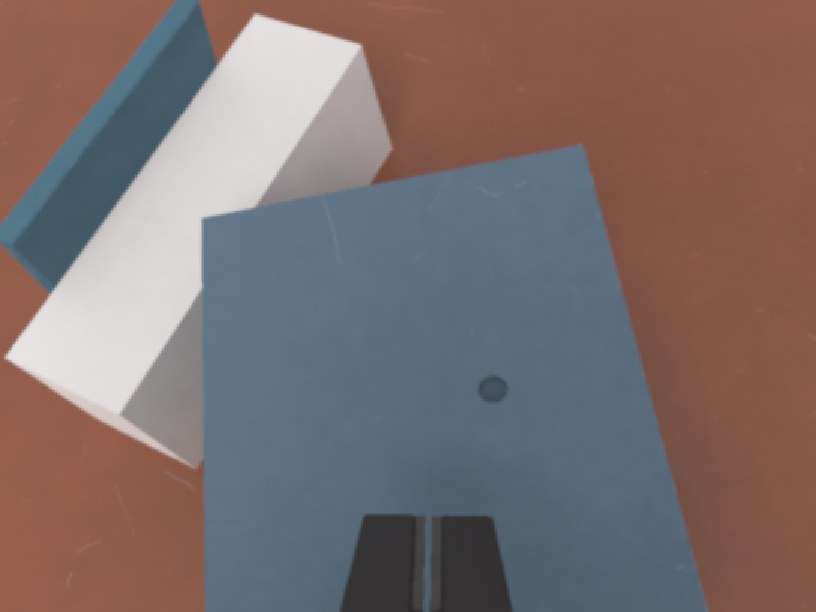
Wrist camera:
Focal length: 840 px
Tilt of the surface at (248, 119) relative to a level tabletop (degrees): 0 degrees
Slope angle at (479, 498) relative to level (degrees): 0 degrees
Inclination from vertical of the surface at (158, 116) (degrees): 13 degrees
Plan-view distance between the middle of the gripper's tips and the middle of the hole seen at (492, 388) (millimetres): 38 mm
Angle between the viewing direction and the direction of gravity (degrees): 28 degrees
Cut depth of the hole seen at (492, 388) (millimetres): 4 mm
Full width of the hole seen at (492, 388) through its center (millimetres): 6 mm
